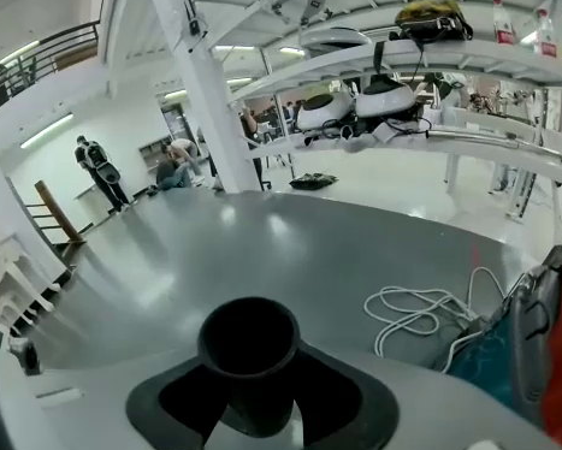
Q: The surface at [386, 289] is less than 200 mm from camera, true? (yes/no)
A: No.
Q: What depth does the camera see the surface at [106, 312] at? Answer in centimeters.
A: 67 cm.
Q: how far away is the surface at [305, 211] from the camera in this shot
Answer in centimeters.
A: 104 cm.
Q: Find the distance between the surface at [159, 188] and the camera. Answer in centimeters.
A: 294 cm.
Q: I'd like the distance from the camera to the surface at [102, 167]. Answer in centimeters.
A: 237 cm.
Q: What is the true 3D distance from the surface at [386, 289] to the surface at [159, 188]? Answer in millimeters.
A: 3650 mm.
